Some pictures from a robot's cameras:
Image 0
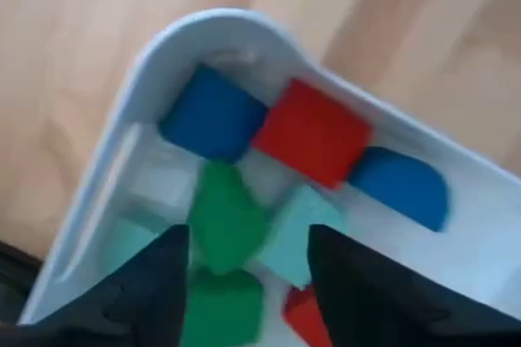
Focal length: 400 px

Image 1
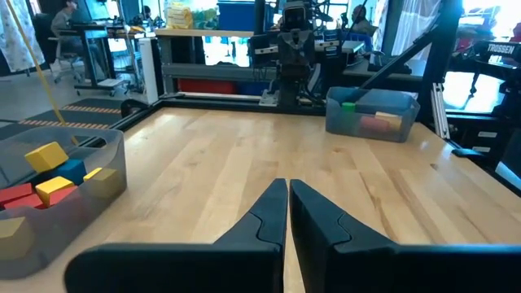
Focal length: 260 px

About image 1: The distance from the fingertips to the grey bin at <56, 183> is 36.2 cm.
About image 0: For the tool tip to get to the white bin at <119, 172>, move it 3.9 cm left, 1.2 cm up and 2.6 cm forward.
